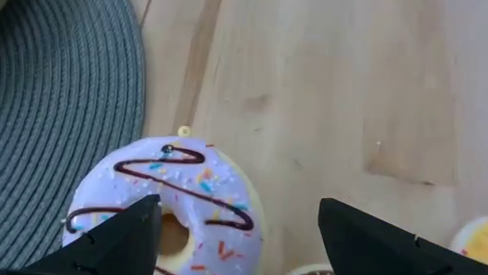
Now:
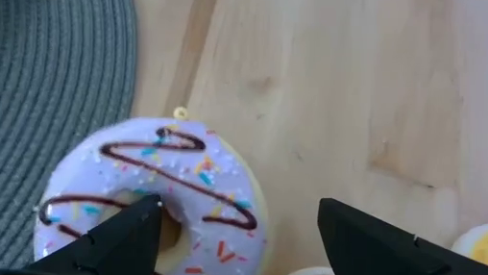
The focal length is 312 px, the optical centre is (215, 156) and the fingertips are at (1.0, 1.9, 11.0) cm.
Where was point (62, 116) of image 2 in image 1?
[84, 142]
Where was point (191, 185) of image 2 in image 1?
[193, 193]
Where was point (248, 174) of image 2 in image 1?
[244, 180]
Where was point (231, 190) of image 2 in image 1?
[228, 196]
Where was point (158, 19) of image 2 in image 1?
[164, 49]
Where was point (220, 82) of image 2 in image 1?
[221, 101]
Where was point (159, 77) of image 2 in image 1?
[167, 100]
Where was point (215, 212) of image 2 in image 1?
[215, 216]
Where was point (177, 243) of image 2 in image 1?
[186, 245]
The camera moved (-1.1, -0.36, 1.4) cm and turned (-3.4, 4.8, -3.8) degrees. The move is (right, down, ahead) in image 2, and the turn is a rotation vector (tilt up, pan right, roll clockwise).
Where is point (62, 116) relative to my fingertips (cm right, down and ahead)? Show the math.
Same point in image 1: (84, 142)
Lens distortion: small
Corrected for the turn = (84, 142) rotated by (3.4, -4.8, 3.8) degrees = (53, 112)
Parallax in x = 53 − 62 = -9 px, too small to triangulate
Depth by eye ≈ 13.9 cm
Right of the camera = (x − centre x) × depth ÷ focal length = (62 − 215) × 13.9 ÷ 312 = -6.8 cm
Down from the camera = (y − centre y) × depth ÷ focal length = (116 − 156) × 13.9 ÷ 312 = -1.8 cm
Offset = (right, down, depth) − fingertips = (-6.8, -1.8, 13.9) − (1.0, 1.9, 11.0) = (-7.8, -3.7, 2.9) cm
Between the fingers? no
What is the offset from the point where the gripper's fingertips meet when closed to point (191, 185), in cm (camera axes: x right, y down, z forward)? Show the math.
Same point in image 1: (193, 193)
Lens distortion: small
Corrected for the turn = (193, 193) rotated by (3.4, -4.8, 3.8) degrees = (165, 172)
Parallax in x = 165 − 191 = -26 px
Pixels from centre = 165 − 215 = -50 px
Depth = (focal length × move right − pixels from centre × move ahead) ÷ parallax = (312 × (-1.1) − (-50) × 1.4) ÷ (-26) = (-343.2 − (-70)) ÷ (-26) = -273.2 ÷ (-26) = 10.5 cm
Right of the camera = (x − centre x) × depth ÷ focal length = (191 − 215) × 10.5 ÷ 312 = -0.8 cm
Down from the camera = (y − centre y) × depth ÷ focal length = (185 − 156) × 10.5 ÷ 312 = 1.0 cm
Offset = (right, down, depth) − fingertips = (-0.8, 1.0, 10.5) − (1.0, 1.9, 11.0) = (-1.8, -0.9, -0.5) cm
Between the fingers? maybe
